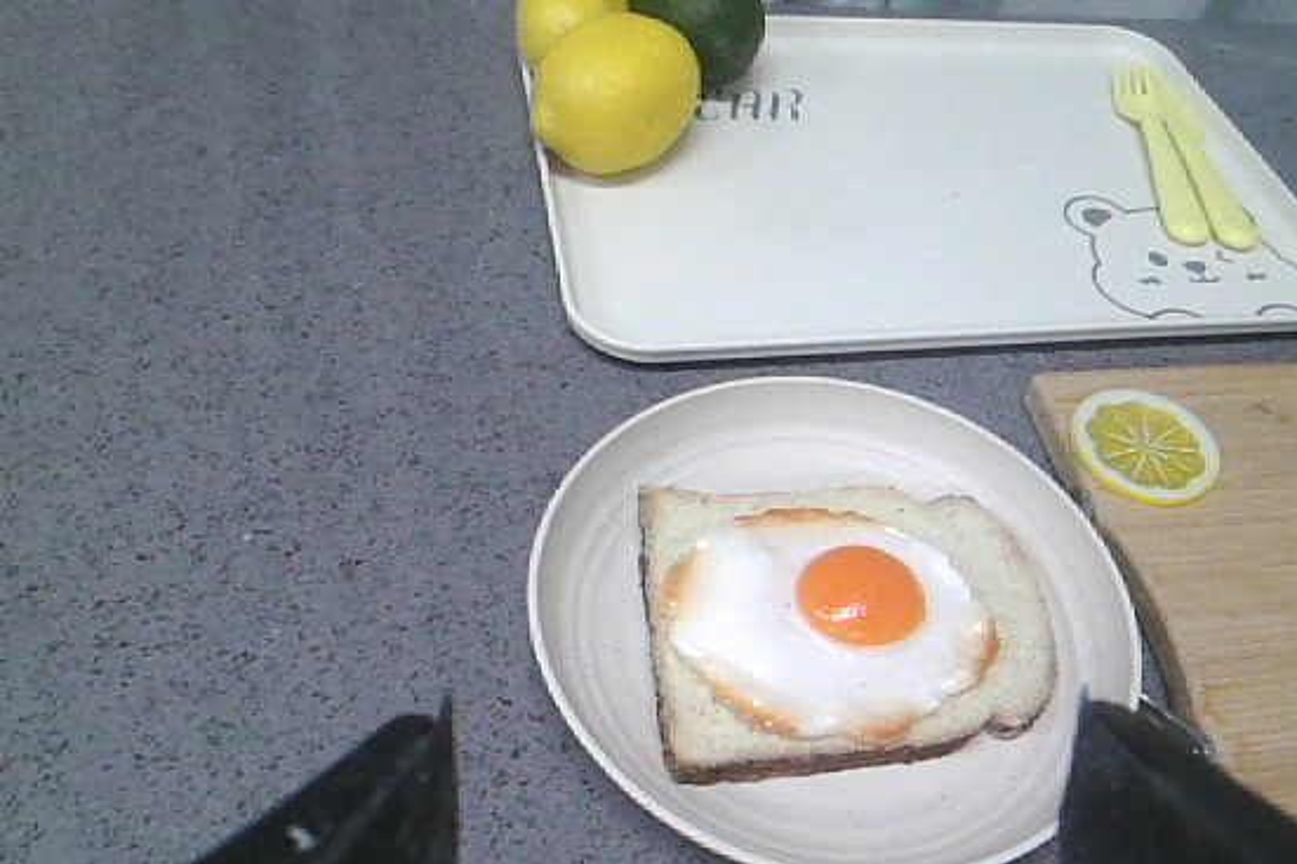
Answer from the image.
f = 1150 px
Is the bread skinnier than 26 centimetres?

Yes.

To be placed on the white tray at x=907, y=182, does the round white plate at x=959, y=813 have to go down or up in the frame?

Up.

If the gripper picked up the bread, would it bring it closer to the camera or farther from the camera to place it at the white tray at x=907, y=182?

Farther.

In the image, should the bread move up or down to reach the white tray at x=907, y=182?

Up.

Does moving the white tray at x=907, y=182 to where the round white plate at x=959, y=813 is mean moving it farther from the camera or closer to the camera?

Closer.

Where the bread is the reference, is the round white plate at x=959, y=813 right or left of it in the photo?

Right.

